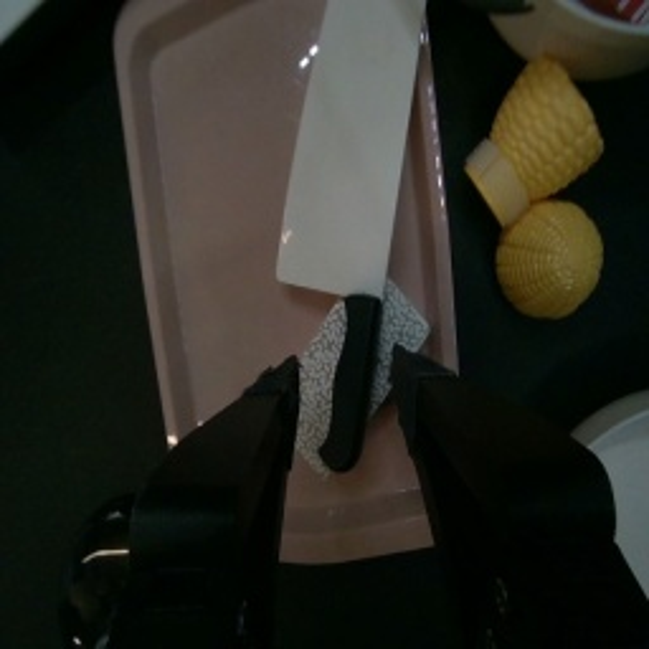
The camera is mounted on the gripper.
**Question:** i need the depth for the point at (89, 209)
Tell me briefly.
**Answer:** The distance from the camera to the point at (89, 209) is 0.221 m.

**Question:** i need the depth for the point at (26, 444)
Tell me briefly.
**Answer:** The distance from the camera to the point at (26, 444) is 0.240 m.

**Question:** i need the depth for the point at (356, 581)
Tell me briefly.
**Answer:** The distance from the camera to the point at (356, 581) is 0.212 m.

